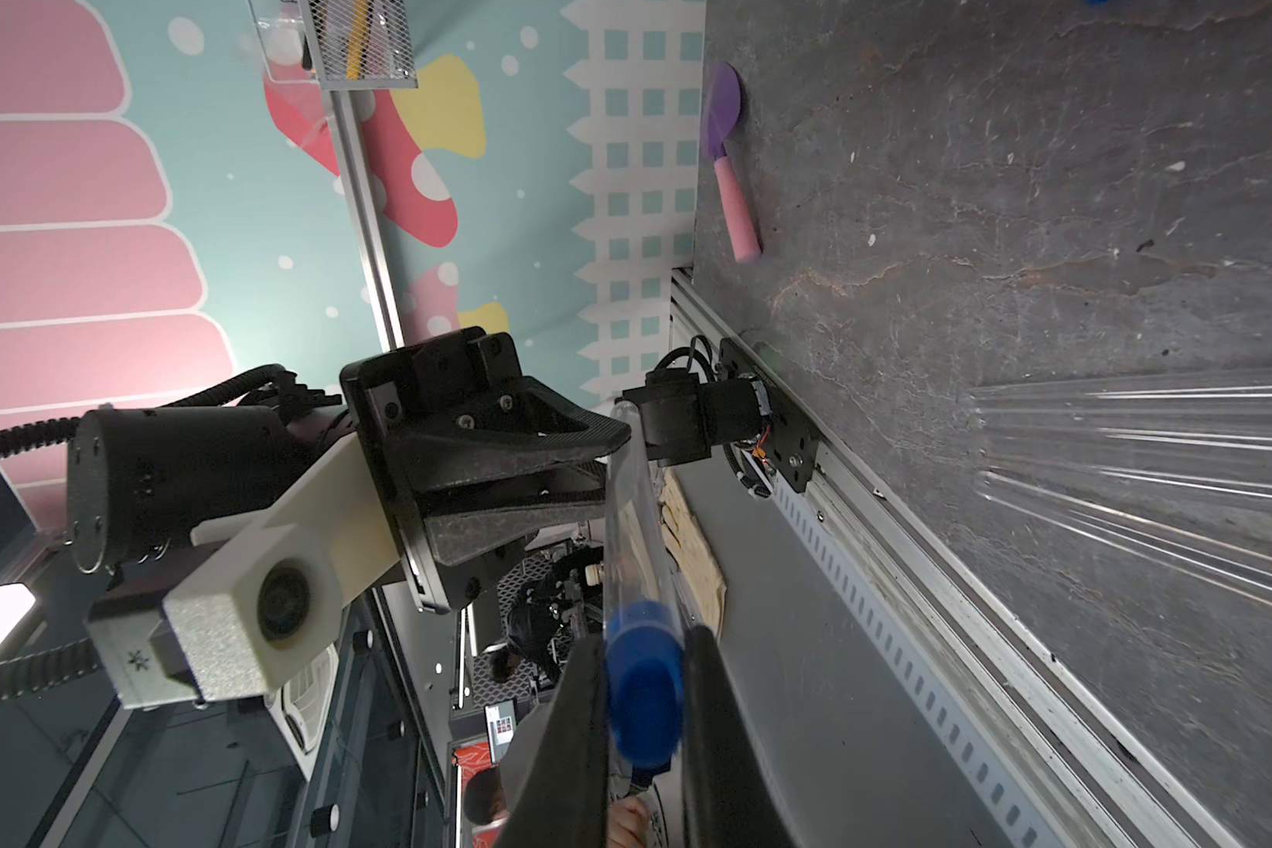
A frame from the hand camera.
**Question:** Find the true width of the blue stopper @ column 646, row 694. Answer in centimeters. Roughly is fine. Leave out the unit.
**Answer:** 1

